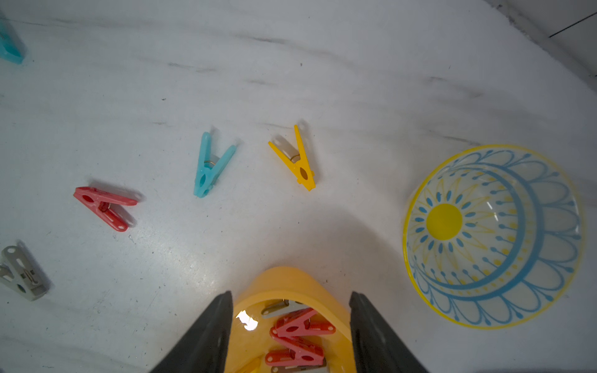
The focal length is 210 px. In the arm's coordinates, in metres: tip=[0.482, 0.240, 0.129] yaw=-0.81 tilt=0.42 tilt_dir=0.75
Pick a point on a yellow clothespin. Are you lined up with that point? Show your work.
Yellow clothespin: at (299, 167)
Where the gripper would land: (293, 237)
Offset right in the image ≈ 0.006 m
Offset up in the image ≈ 0.063 m
Image right, in the arm's axes = (cos(yaw), sin(yaw)) = (cos(-0.81), sin(-0.81)) = (0.689, -0.724)
Image up, in the arm's axes = (-sin(yaw), cos(yaw)) = (0.724, 0.689)
Move = offset right × image right + offset up × image up = 0.006 × (0.689, -0.724) + 0.063 × (0.724, 0.689) = (0.050, 0.039) m
Target = tip + move = (0.482, 0.240) + (0.050, 0.039) = (0.532, 0.279) m
Distance to move = √(0.050² + 0.039²) = 0.063 m
Lined up (within 0.02 m)? 0.063 ≥ 0.02, so no
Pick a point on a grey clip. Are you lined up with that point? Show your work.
Grey clip: at (287, 306)
Where the gripper would land: (293, 237)
Offset right in the image ≈ -0.004 m
Offset up in the image ≈ -0.058 m
Image right, in the arm's axes = (cos(yaw), sin(yaw)) = (cos(-0.81), sin(-0.81)) = (0.689, -0.724)
Image up, in the arm's axes = (-sin(yaw), cos(yaw)) = (0.724, 0.689)
Move = offset right × image right + offset up × image up = -0.004 × (0.689, -0.724) + (-0.058) × (0.724, 0.689) = (-0.045, -0.037) m
Target = tip + move = (0.482, 0.240) + (-0.045, -0.037) = (0.437, 0.203) m
Distance to move = √((-0.045)² + (-0.037)²) = 0.058 m
Lined up (within 0.02 m)? 0.058 ≥ 0.02, so no
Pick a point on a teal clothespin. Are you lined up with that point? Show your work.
Teal clothespin: at (210, 170)
Where the gripper would land: (293, 237)
Offset right in the image ≈ -0.076 m
Offset up in the image ≈ 0.060 m
Image right, in the arm's axes = (cos(yaw), sin(yaw)) = (cos(-0.81), sin(-0.81)) = (0.689, -0.724)
Image up, in the arm's axes = (-sin(yaw), cos(yaw)) = (0.724, 0.689)
Move = offset right × image right + offset up × image up = -0.076 × (0.689, -0.724) + 0.060 × (0.724, 0.689) = (-0.009, 0.096) m
Target = tip + move = (0.482, 0.240) + (-0.009, 0.096) = (0.473, 0.336) m
Distance to move = √((-0.009)² + 0.096²) = 0.096 m
Lined up (within 0.02 m)? 0.096 ≥ 0.02, so no
